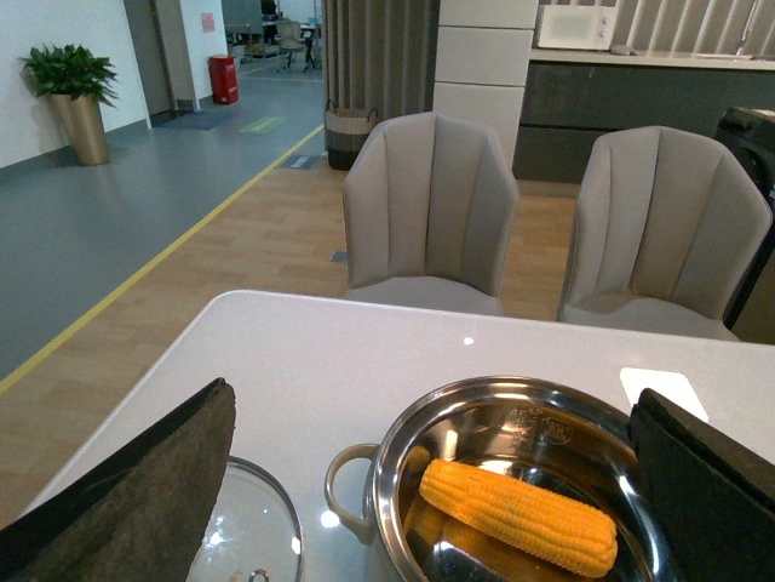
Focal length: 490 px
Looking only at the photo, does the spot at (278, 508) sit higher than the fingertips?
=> no
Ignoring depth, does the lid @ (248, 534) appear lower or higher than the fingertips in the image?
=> lower
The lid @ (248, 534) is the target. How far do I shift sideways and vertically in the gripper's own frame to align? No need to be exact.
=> 14 centimetres left; 35 centimetres down
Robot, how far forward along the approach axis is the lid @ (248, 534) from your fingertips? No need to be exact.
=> 21 centimetres
